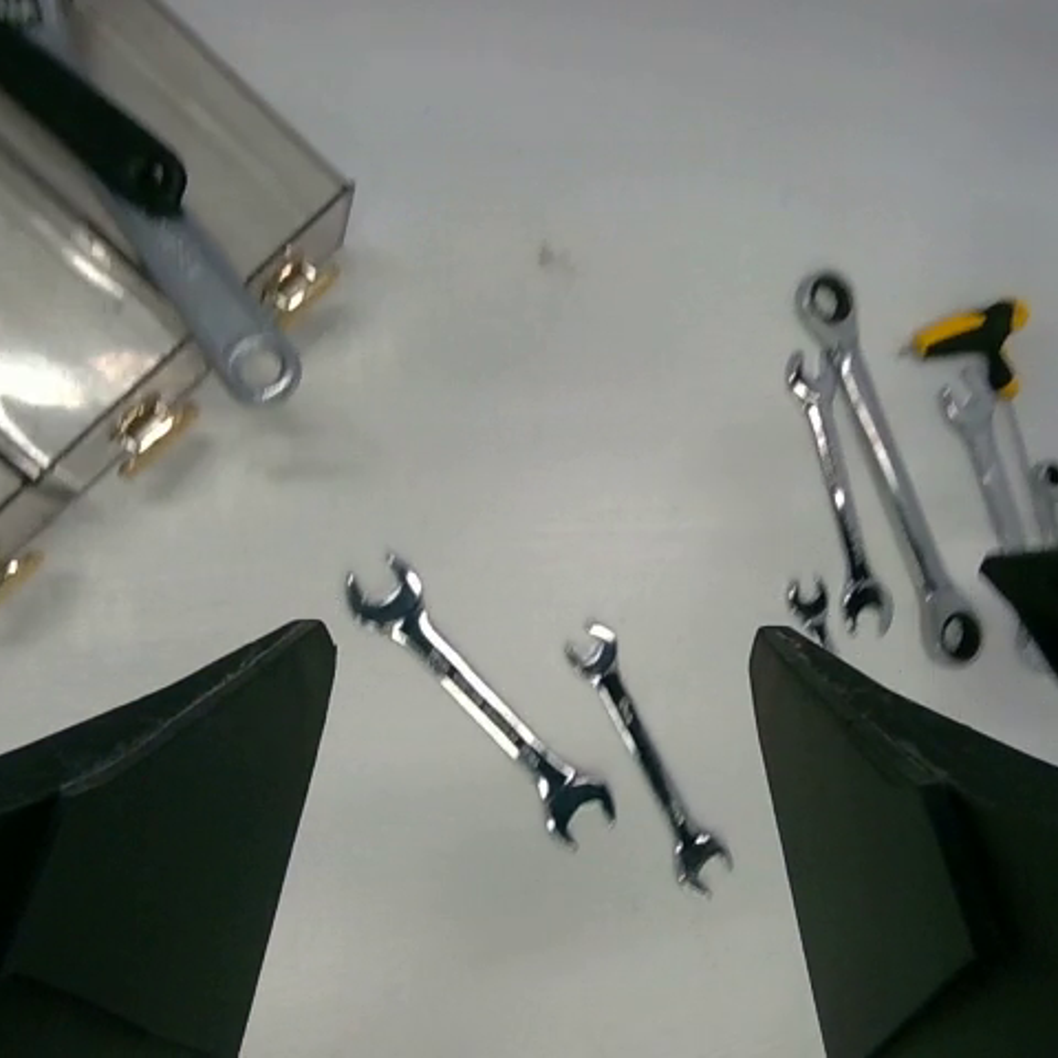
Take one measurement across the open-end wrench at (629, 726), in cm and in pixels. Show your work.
Actual size ≈ 12.6 cm
Endpoints: (587, 647), (703, 865)
Apparent size = √((703 - 587)² + (865 - 647)²) = 247 px
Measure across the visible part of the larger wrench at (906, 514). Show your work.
Actual size ≈ 23.0 cm
Endpoints: (813, 273), (963, 662)
Apparent size = √((963 - 813)² + (662 - 273)²) = 417 px
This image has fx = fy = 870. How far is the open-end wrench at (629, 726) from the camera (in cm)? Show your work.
Depth = focal length × actual size / apparent size = 870 × 12.6 / 247 = 44.4 cm
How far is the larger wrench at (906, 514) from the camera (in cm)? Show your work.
Depth = focal length × actual size / apparent size = 870 × 23.0 / 417 = 48.0 cm
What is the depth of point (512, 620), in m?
0.40
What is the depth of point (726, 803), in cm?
43.6
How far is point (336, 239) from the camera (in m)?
0.37
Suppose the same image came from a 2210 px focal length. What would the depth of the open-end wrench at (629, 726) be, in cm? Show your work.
Depth = focal length × actual size / apparent size = 2210 × 12.6 / 247 = 112.7 cm
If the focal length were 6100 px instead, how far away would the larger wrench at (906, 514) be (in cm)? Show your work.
Depth = focal length × actual size / apparent size = 6100 × 23.0 / 417 = 336.5 cm
